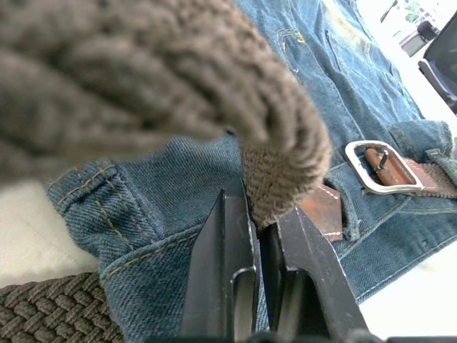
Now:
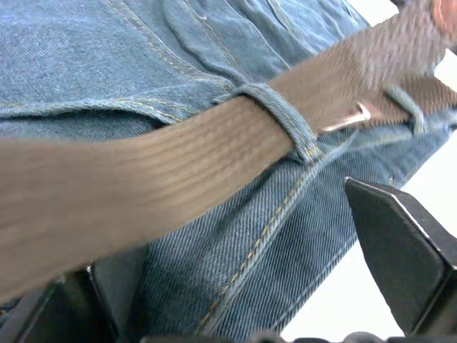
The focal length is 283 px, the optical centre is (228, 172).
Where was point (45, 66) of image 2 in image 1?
hidden
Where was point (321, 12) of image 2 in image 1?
[386, 86]
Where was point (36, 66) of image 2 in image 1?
hidden
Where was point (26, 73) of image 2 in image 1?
hidden
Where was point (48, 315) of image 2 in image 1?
on the gripper
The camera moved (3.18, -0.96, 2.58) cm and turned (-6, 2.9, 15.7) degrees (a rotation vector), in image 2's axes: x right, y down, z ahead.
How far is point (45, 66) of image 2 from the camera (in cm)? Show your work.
Same point in image 1: hidden, so can't triangulate
Depth by eye ≈ 11.4 cm
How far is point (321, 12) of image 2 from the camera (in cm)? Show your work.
Same point in image 1: (386, 86)
Lens distortion: small
With the camera's turn undone = (386, 86) rotated by (6, -2.9, -15.7) degrees = (341, 16)
Disparity in x = 341 − 321 = 20 px
Pixels from centre = 341 − 228 = 113 px
Depth = (focal length × move right − pixels from centre × move ahead) ÷ disparity = (283 × 3.18 − 113 × 2.58) ÷ 20 = (899.94 − 291.54) ÷ 20 = 608.4 ÷ 20 = 30.4 cm
